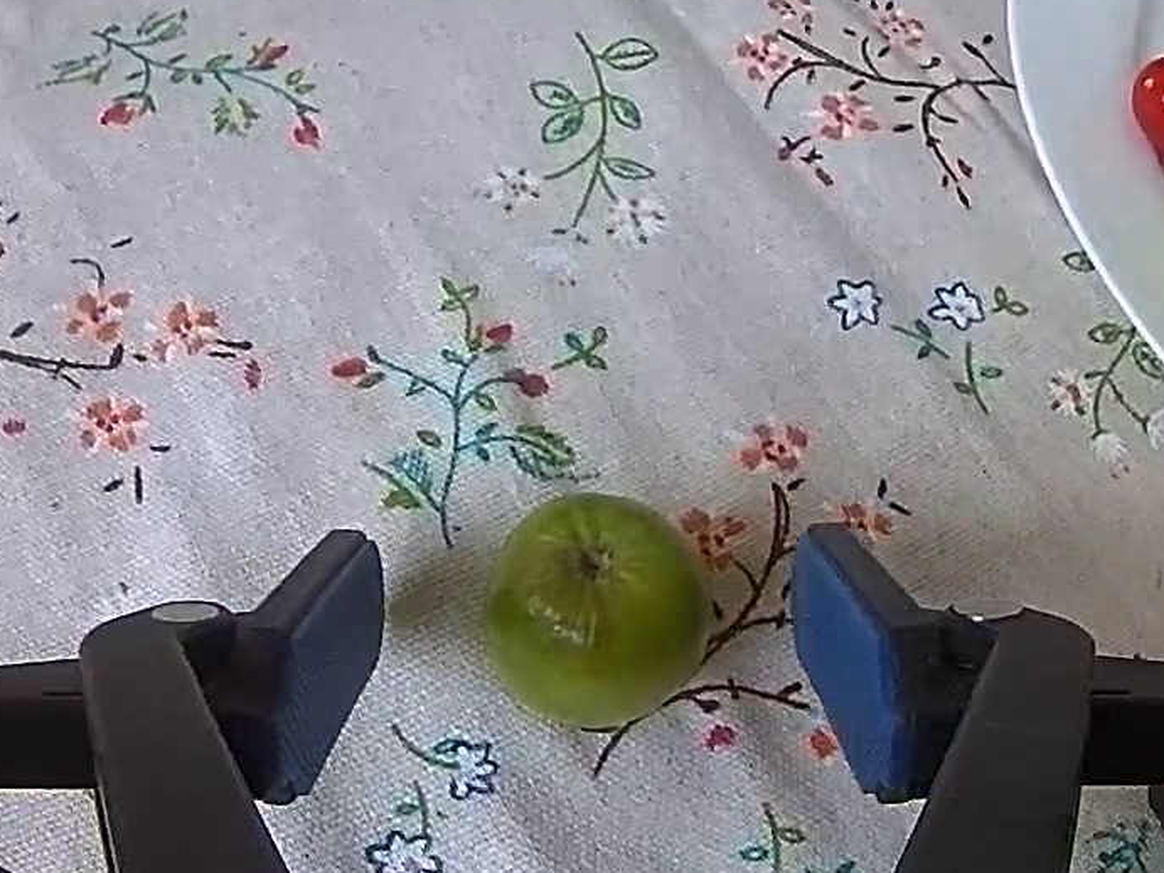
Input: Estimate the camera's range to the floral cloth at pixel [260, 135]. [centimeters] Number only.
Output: 21.5
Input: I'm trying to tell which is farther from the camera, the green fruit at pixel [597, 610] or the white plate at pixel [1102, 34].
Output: white plate
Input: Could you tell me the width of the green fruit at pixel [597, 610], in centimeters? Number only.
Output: 2.8
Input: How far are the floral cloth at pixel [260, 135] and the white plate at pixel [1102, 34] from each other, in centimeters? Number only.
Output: 16.4
